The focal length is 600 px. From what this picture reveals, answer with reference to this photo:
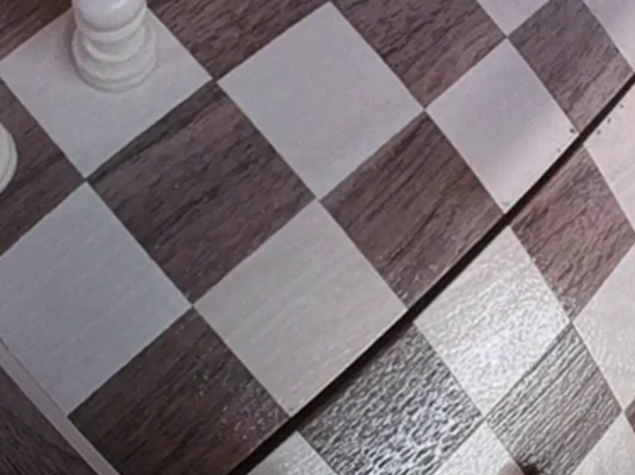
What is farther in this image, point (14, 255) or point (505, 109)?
point (505, 109)

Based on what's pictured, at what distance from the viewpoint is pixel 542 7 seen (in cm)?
13.4

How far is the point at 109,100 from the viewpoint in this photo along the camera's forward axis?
10.4cm

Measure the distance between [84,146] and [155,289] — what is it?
2.9cm

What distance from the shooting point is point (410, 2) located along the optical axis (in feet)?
0.406

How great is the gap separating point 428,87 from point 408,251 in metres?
0.035

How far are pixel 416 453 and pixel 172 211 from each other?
6.8cm

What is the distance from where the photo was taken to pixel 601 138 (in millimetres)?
135

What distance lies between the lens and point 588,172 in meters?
0.133

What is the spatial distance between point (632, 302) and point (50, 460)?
134 mm

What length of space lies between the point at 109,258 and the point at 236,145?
3.1 cm

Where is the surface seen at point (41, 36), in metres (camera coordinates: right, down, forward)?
(-0.051, -0.040, 0.102)

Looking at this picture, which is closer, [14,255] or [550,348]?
[14,255]

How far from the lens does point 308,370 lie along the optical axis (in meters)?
0.110

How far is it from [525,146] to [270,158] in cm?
5.8

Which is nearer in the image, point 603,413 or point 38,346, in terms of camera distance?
point 38,346

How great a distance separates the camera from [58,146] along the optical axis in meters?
0.101

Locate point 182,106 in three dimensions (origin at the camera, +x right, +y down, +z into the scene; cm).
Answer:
(-2.5, -2.5, 10.8)

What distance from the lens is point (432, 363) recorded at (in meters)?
0.117

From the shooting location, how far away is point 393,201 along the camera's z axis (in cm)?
11.8

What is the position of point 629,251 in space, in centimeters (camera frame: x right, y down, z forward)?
(7.7, 0.2, 13.5)
